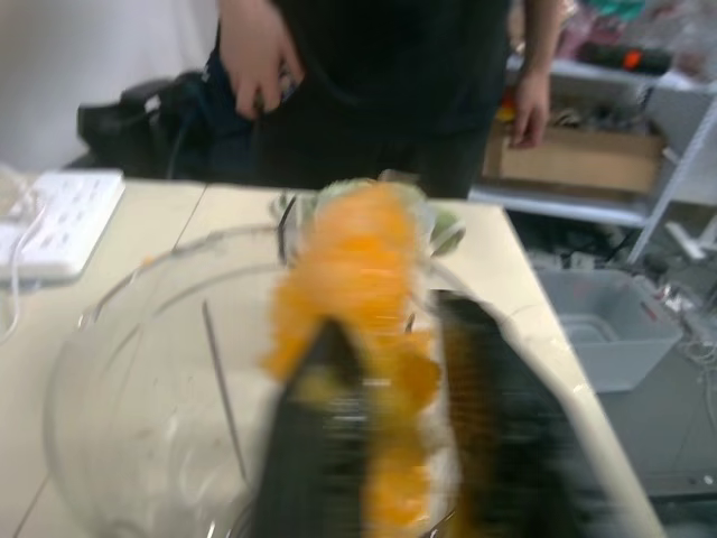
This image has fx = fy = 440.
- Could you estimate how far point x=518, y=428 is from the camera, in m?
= 0.066
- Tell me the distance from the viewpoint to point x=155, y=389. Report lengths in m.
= 0.319
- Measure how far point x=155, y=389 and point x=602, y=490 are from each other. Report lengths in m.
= 0.321
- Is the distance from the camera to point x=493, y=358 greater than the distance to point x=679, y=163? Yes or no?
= No.
